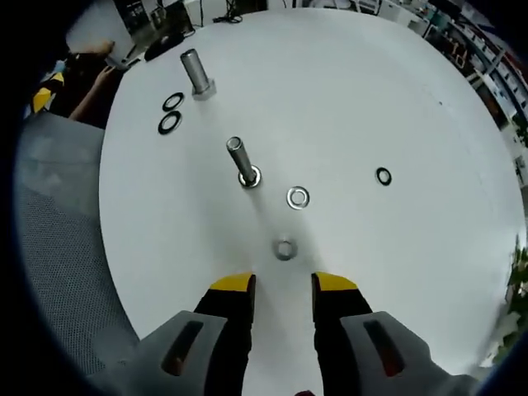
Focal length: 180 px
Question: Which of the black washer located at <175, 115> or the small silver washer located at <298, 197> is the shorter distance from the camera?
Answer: The small silver washer.

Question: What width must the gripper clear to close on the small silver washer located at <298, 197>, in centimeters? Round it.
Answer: Approx. 2 centimeters.

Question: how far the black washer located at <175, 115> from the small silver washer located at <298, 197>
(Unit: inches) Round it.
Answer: Approx. 7 inches.

